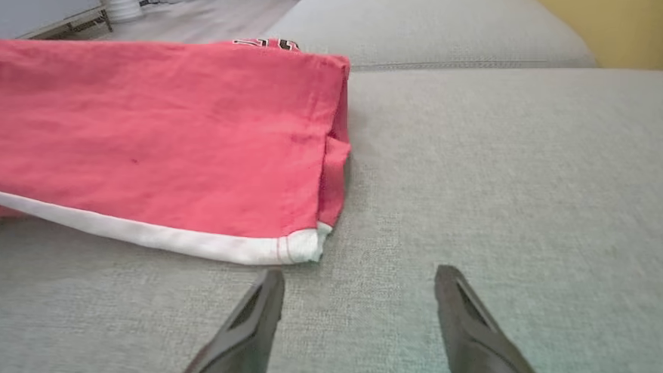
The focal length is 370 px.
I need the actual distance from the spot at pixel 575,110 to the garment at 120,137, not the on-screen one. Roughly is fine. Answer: 29 cm
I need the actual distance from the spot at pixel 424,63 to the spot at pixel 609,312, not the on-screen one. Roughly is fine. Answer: 47 cm
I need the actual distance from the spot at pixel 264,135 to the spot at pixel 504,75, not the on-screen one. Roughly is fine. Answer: 25 cm
